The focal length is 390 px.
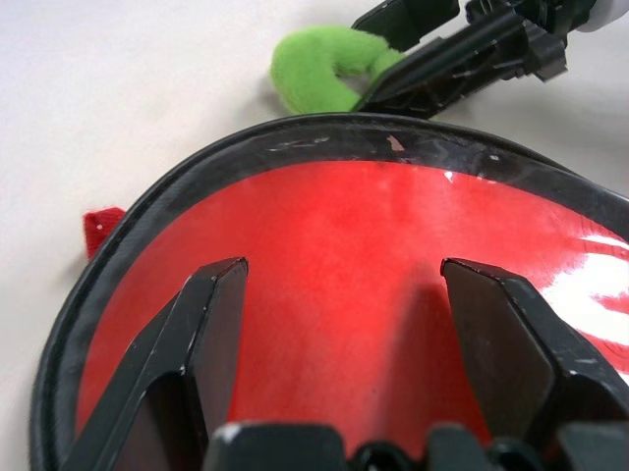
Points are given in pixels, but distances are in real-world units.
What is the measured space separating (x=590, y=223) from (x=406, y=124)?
0.070 metres

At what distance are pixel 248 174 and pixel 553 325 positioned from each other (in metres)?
0.105

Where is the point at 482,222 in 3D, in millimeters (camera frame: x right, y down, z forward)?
(55, -6, 125)

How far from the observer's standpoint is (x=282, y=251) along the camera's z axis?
0.122m

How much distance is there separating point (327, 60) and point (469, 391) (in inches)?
5.66

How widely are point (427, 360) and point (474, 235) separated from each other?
0.149 ft

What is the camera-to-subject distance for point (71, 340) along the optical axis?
0.345 ft

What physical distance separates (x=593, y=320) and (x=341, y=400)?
0.074 m

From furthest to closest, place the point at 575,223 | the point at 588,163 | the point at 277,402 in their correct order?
the point at 588,163 → the point at 575,223 → the point at 277,402

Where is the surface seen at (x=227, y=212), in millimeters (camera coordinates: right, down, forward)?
(-28, -10, 131)

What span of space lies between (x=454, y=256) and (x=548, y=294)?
0.093ft

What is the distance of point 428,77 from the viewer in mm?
139

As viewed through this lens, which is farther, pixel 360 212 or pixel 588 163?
pixel 588 163

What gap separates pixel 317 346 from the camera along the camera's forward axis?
0.104 meters

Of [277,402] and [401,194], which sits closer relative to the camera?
[277,402]

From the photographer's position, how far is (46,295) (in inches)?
4.79

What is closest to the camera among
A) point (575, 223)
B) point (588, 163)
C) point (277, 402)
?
point (277, 402)

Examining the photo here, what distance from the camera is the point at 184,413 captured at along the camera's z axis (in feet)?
0.206

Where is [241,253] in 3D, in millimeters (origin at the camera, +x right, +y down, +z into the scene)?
(-22, 4, 121)

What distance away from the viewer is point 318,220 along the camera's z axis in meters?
0.128

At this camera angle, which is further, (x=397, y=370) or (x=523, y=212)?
(x=523, y=212)

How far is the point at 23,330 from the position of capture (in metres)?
0.112

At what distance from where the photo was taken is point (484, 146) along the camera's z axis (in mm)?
140
